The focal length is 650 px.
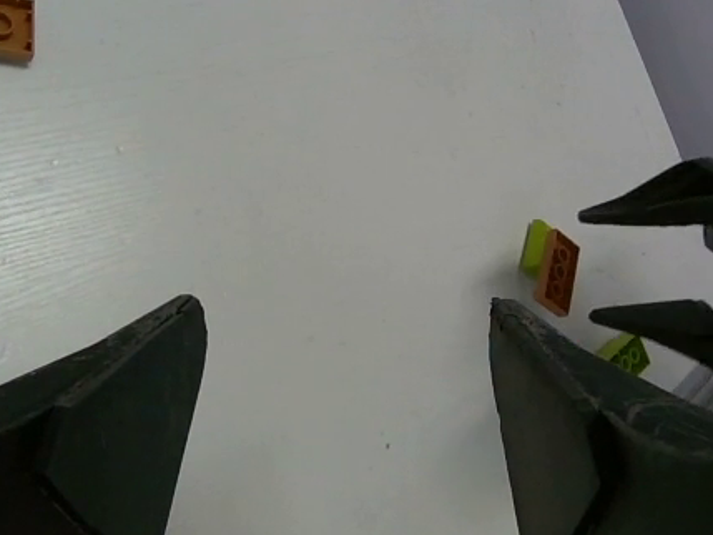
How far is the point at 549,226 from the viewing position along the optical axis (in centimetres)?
53.7

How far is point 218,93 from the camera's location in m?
0.400

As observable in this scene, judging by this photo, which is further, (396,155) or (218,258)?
(396,155)

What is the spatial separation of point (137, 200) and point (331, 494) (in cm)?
20.6

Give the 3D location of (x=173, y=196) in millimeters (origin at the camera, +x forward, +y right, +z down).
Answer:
(372, -104, -40)

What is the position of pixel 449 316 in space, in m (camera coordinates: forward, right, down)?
(0.478, 0.068, 0.035)

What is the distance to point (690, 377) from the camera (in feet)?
2.150

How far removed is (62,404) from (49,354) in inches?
10.26

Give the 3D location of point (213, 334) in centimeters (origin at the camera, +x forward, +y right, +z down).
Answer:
(37.2, -8.1, 3.8)

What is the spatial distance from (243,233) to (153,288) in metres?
0.065

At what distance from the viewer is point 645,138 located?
69.2cm

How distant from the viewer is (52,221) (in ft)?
1.090

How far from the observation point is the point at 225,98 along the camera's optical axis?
403mm

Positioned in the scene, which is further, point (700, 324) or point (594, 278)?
point (594, 278)

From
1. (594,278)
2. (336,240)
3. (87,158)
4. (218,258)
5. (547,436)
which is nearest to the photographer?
(547,436)

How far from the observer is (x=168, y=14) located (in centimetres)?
39.0

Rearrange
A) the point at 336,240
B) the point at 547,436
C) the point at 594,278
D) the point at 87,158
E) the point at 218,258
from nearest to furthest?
the point at 547,436, the point at 87,158, the point at 218,258, the point at 336,240, the point at 594,278

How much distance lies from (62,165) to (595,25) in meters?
0.571

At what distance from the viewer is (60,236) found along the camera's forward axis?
0.333 meters

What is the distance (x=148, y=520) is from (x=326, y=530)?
296 mm

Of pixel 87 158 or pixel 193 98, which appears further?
pixel 193 98

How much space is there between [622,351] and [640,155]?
237mm

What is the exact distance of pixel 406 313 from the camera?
455 millimetres
